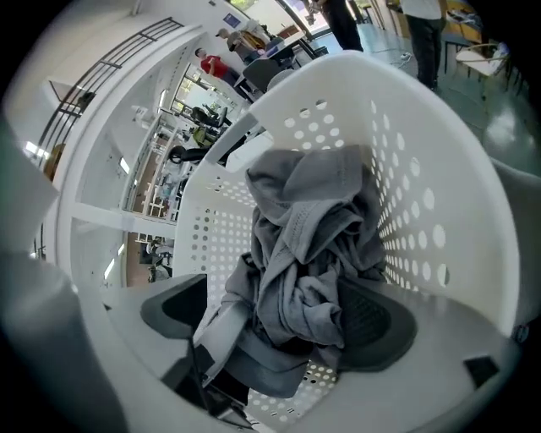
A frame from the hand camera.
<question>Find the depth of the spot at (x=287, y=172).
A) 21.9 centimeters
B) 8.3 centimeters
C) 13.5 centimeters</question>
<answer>C) 13.5 centimeters</answer>
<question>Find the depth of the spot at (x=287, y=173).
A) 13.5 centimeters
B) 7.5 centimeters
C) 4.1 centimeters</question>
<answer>A) 13.5 centimeters</answer>
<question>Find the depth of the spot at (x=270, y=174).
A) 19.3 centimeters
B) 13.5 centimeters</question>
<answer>B) 13.5 centimeters</answer>
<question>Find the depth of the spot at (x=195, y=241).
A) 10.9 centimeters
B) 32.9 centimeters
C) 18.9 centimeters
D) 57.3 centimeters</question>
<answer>C) 18.9 centimeters</answer>
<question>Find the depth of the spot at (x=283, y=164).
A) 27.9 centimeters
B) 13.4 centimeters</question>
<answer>B) 13.4 centimeters</answer>
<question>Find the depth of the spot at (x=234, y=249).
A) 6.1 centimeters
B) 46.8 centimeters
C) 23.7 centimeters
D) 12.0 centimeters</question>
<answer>C) 23.7 centimeters</answer>
